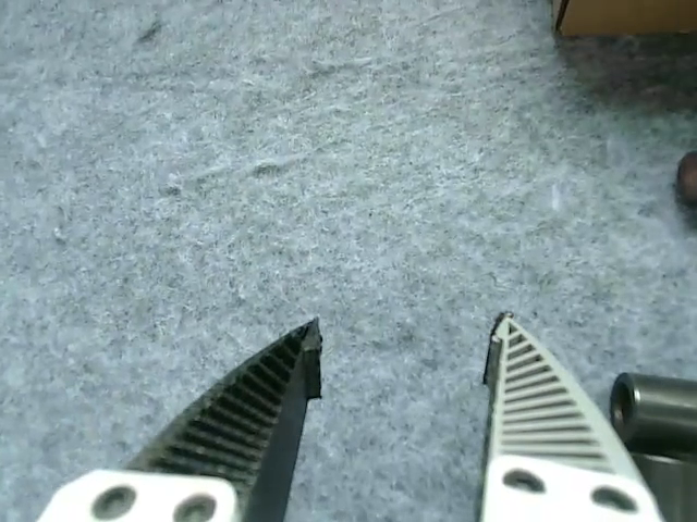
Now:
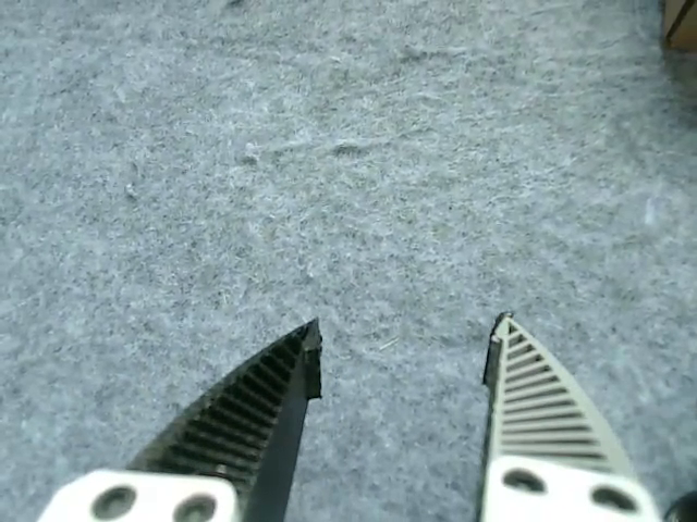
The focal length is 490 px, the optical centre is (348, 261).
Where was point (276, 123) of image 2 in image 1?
[195, 151]
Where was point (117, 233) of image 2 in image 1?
[49, 278]
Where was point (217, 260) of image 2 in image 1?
[150, 293]
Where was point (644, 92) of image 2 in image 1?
[541, 82]
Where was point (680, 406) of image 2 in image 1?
[602, 381]
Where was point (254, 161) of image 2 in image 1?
[178, 191]
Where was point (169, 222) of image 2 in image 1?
[99, 261]
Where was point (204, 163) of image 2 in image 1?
[129, 199]
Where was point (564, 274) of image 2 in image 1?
[483, 266]
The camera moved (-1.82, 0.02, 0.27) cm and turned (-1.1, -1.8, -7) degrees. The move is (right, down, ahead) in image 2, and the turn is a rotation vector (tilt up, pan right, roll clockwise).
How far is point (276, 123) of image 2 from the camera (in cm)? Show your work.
Same point in image 1: (195, 151)
Lens distortion: small
With the camera's turn undone = (195, 151) rotated by (1.1, 1.8, 7) degrees = (226, 125)
Disparity in x = 226 − 276 = -50 px
Pixels from centre = 226 − 348 = -122 px
Depth = (focal length × move right − pixels from centre × move ahead) ÷ disparity = (490 × (-1.82) − (-122) × 0.27) ÷ (-50) = (-891.8 − (-32.94)) ÷ (-50) = -858.86 ÷ (-50) = 17.2 cm
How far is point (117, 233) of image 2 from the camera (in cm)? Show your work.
Same point in image 1: (49, 278)
Lens distortion: small
With the camera's turn undone = (49, 278) rotated by (1.1, 1.8, 7) degrees = (70, 233)
Disparity in x = 70 − 117 = -47 px
Pixels from centre = 70 − 348 = -278 px
Depth = (focal length × move right − pixels from centre × move ahead) ÷ disparity = (490 × (-1.82) − (-278) × 0.27) ÷ (-47) = (-891.8 − (-75.06)) ÷ (-47) = -816.74 ÷ (-47) = 17.4 cm
